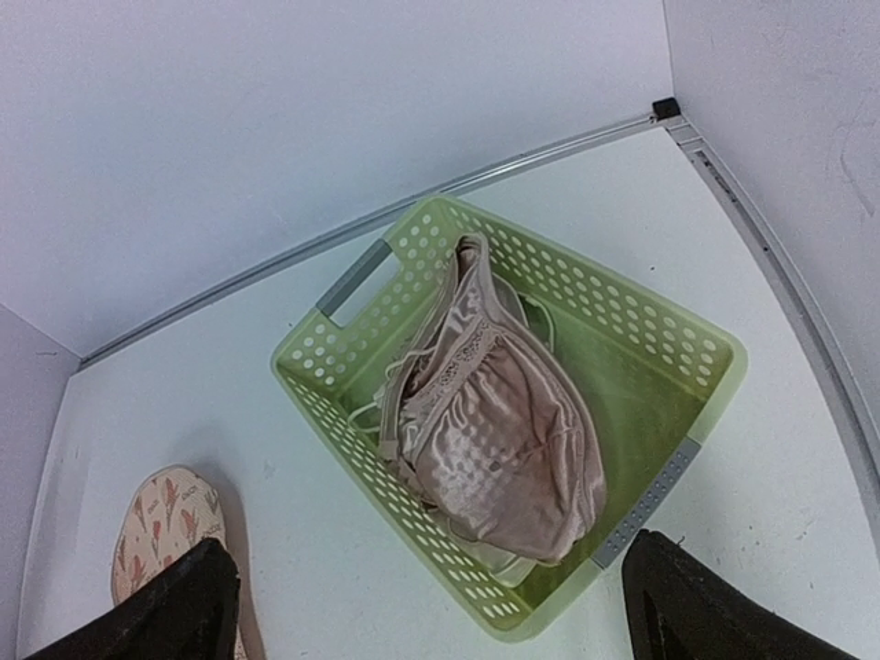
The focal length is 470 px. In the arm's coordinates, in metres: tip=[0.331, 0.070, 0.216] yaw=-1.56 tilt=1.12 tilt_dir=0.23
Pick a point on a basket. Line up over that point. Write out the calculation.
Basket: at (655, 371)
Going straight down, the gripper lands at: (557, 591)
Offset right in the picture ~ 0.078 m
Offset up in the picture ~ 0.146 m
Picture right, in the arm's axes = (cos(yaw), sin(yaw)) = (cos(-1.56), sin(-1.56)) = (0.011, -1.000)
Picture up, in the arm's axes = (-sin(yaw), cos(yaw)) = (1.000, 0.011)
Move = offset right * picture right + offset up * picture up = 0.078 * (0.011, -1.000) + 0.146 * (1.000, 0.011) = (0.147, -0.076) m
Target = tip + move = (0.331, 0.070) + (0.147, -0.076) = (0.478, -0.006) m
Distance to move = sqrt(0.147**2 + (-0.076)**2) = 0.165 m
Already lined up (within 0.02 m)? 0.165 >= 0.02, so no
